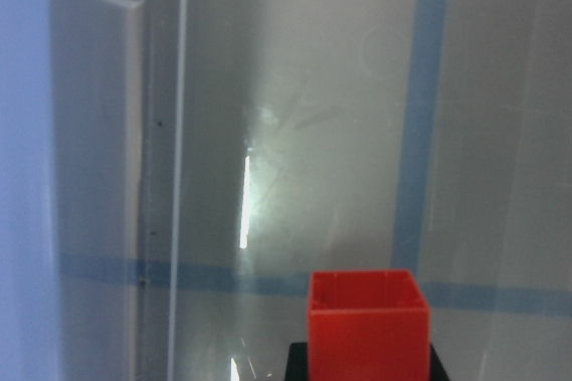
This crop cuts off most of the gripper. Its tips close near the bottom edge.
**Question:** My camera shows the red block at (368, 352); should I move up or down in this frame to point straight at it?
**Answer:** up

